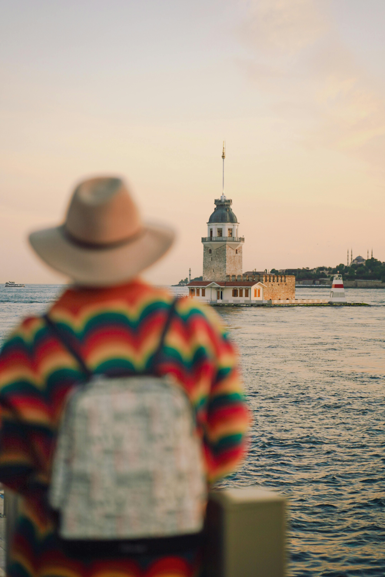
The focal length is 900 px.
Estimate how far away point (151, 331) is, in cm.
211.6
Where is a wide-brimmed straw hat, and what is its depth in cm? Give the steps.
Position in the image: (102, 236)
Opposite edges: (30, 243), (171, 230)
Size in pixels = √((171 - 30)² + (243 - 230)²) = 142 px
Physical size ≈ 33.7 cm
Distance from the camera = focal length × physical size / size in pixels = 900 × 33.7 / 142 = 213.6 cm
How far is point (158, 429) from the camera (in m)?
1.987
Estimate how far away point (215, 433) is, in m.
2.194
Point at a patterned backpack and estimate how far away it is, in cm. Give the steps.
Position in the image: (128, 457)
Opposite edges: (133, 538), (173, 303)
Size in pixels = √((173 - 133)² + (538 - 303)²) = 238 px
Physical size ≈ 52.8 cm
Distance from the camera = focal length × physical size / size in pixels = 900 × 52.8 / 238 = 199.7 cm
